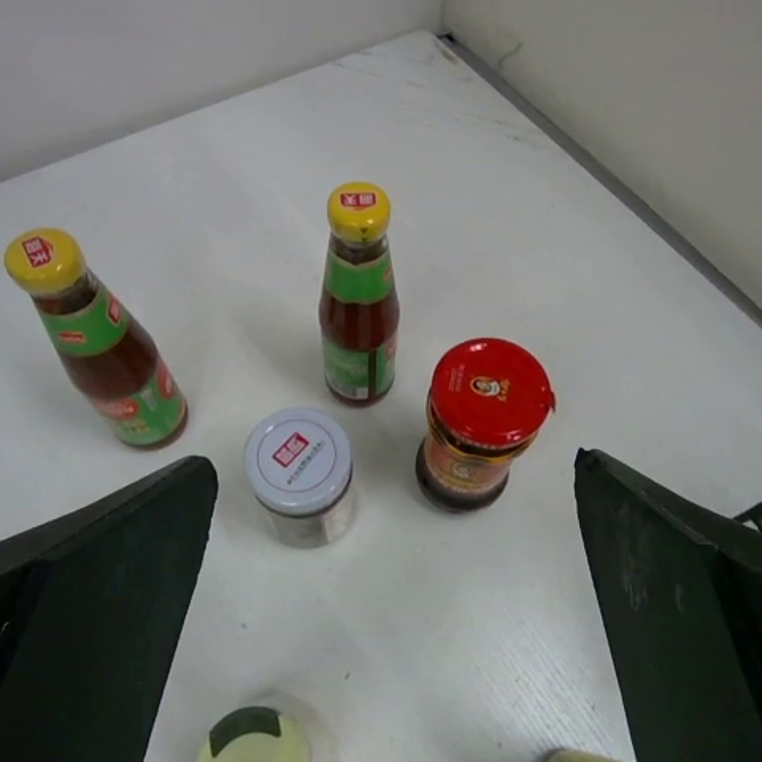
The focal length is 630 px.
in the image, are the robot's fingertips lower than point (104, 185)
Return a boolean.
true
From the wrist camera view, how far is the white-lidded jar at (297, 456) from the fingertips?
0.215 m
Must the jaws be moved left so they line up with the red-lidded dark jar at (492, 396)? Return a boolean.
false
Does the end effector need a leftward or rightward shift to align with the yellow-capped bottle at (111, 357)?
left
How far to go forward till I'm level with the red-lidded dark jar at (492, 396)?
0.130 m
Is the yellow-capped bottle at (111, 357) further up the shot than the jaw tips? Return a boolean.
true
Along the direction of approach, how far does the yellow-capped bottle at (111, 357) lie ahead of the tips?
0.156 m
